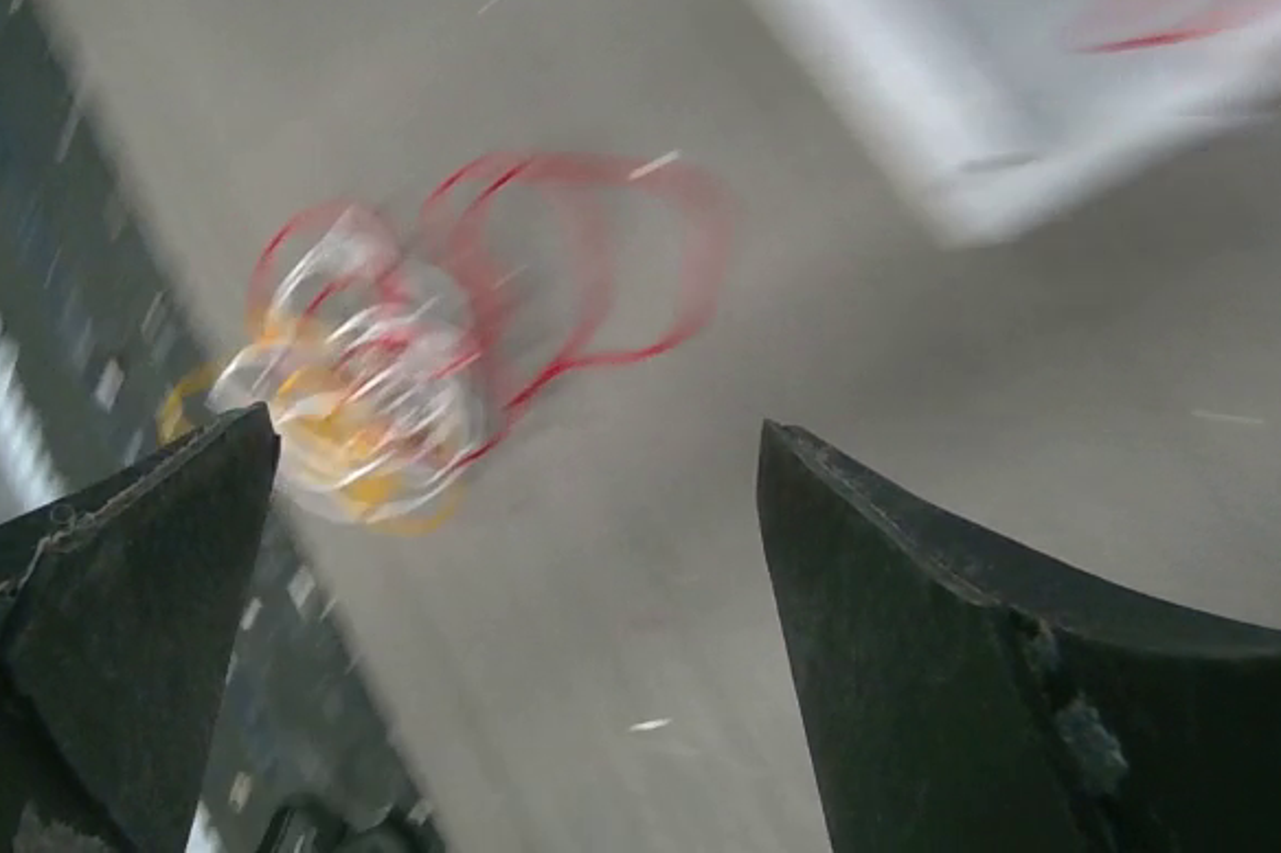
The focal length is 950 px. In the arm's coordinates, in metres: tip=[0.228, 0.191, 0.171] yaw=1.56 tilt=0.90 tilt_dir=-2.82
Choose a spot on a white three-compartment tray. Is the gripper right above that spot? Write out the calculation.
White three-compartment tray: pixel (1005, 119)
Going straight down, the gripper lands at: (718, 362)
Error right in the picture ≈ 0.080 m
Error up in the picture ≈ 0.072 m
Picture right, in the arm's axes = (cos(yaw), sin(yaw)) = (cos(1.56), sin(1.56)) = (0.011, 1.000)
Picture up, in the arm's axes = (-sin(yaw), cos(yaw)) = (-1.000, 0.011)
Move = error right × picture right + error up × picture up = 0.080 × (0.011, 1.000) + 0.072 × (-1.000, 0.011) = (-0.071, 0.081) m
New position = tip + move = (0.228, 0.191) + (-0.071, 0.081) = (0.157, 0.272) m
Length of the move = √((-0.071)² + 0.081²) = 0.108 m
Lined up (within 0.02 m)? 0.108 ≥ 0.02, so no
